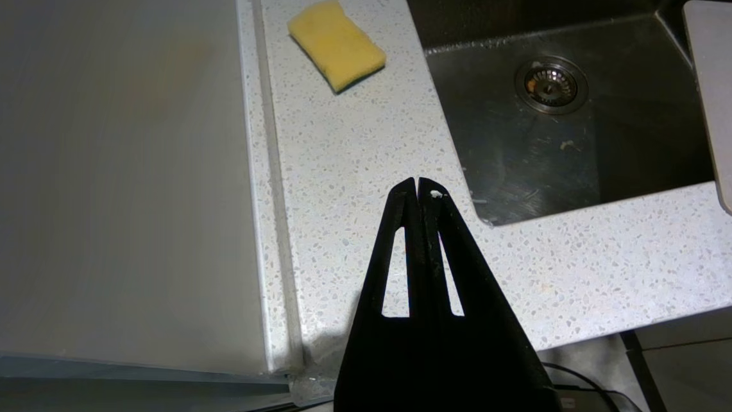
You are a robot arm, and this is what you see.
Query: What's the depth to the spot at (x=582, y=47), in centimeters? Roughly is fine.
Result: 70
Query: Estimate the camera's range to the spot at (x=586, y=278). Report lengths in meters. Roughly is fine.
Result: 0.32
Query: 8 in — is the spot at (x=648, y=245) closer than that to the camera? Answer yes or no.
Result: No.
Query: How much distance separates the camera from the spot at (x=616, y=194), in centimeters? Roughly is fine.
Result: 58
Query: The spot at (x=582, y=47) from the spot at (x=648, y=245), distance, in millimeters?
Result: 505
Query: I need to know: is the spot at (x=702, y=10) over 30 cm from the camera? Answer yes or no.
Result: Yes.
